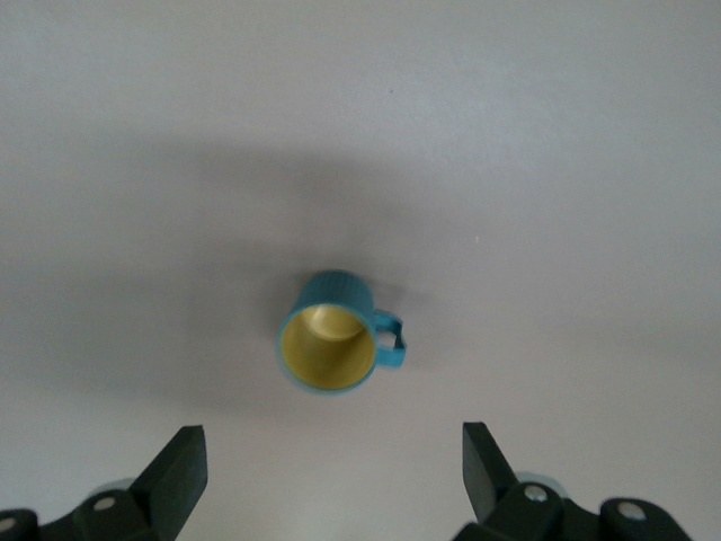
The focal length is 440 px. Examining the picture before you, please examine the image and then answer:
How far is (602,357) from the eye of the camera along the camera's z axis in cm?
44.3

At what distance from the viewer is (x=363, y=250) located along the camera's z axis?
1.389ft

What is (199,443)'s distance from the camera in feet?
0.478

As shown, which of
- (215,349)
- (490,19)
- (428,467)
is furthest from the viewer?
(428,467)

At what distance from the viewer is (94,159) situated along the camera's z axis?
16.13 inches

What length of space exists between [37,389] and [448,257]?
47.3 cm

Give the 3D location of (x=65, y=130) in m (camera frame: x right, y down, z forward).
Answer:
(-0.278, -0.133, 0.403)

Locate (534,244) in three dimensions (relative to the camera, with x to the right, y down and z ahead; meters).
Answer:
(0.163, -0.027, 0.414)

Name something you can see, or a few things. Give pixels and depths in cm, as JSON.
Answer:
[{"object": "cup", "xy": [329, 334], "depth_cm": 44.5}]

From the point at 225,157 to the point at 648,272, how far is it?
1.366 ft

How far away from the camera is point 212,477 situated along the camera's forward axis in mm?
505

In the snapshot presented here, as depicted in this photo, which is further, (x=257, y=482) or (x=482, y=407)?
(x=257, y=482)

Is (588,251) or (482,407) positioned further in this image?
(482,407)

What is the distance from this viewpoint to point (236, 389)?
47.2cm

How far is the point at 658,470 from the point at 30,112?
73.7 centimetres

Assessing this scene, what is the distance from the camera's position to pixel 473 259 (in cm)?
42.1

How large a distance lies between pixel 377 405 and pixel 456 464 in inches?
4.59

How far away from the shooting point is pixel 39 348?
468 mm
